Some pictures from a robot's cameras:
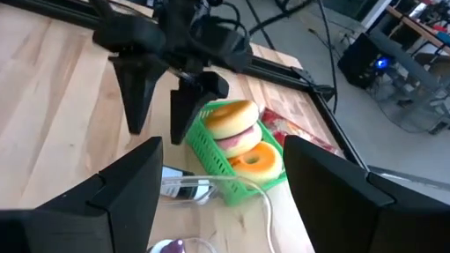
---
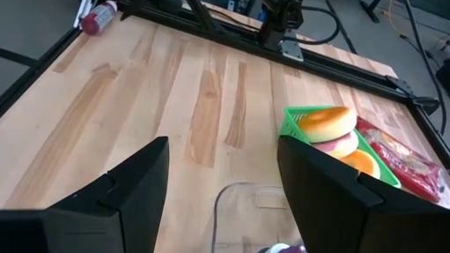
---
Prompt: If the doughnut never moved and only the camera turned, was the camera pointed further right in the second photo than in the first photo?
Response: no

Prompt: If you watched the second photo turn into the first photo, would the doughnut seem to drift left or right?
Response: left

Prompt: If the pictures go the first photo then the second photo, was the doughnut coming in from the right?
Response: no

